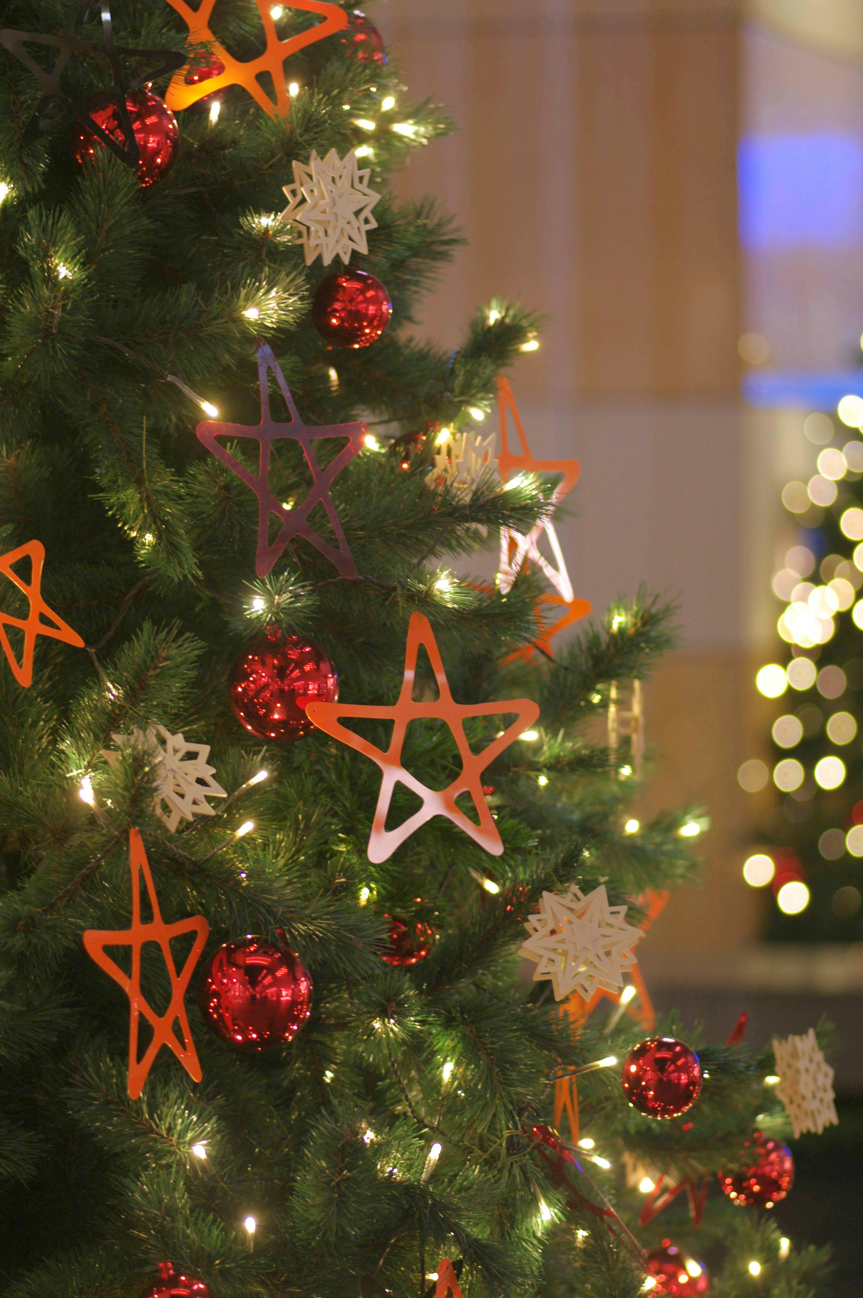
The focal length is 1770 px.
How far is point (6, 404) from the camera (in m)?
1.356
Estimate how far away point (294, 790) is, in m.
1.425
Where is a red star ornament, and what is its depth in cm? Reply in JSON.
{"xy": [133, 983], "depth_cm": 124.9}
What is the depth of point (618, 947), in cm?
135.8
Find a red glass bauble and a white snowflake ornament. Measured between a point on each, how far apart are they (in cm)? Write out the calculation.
Red glass bauble: pixel (280, 685), depth ≈ 130.5 cm
White snowflake ornament: pixel (174, 772), depth ≈ 124.4 cm
Difference in the image plane ≈ 9.1 cm
Depth difference = 130.5 - 124.4 = 6.1 cm
Straight-line distance = sqrt(difference in the image plane^2 + depth difference^2) = sqrt(9.1^2 + 6.1^2) = 11.0 cm
